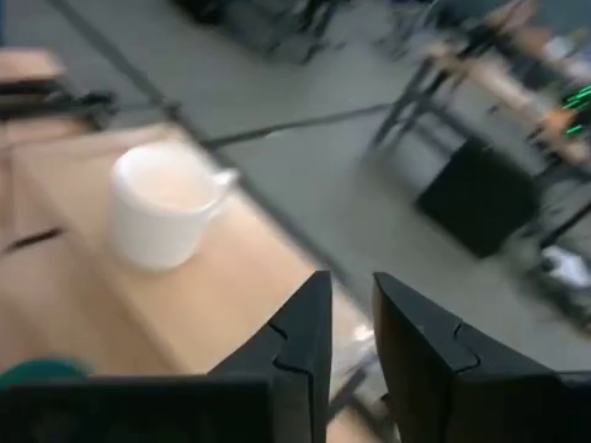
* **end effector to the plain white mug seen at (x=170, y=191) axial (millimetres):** 235
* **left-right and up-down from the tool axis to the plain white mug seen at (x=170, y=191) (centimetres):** left: 14.2, down: 4.4
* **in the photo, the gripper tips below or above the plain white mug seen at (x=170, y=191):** below
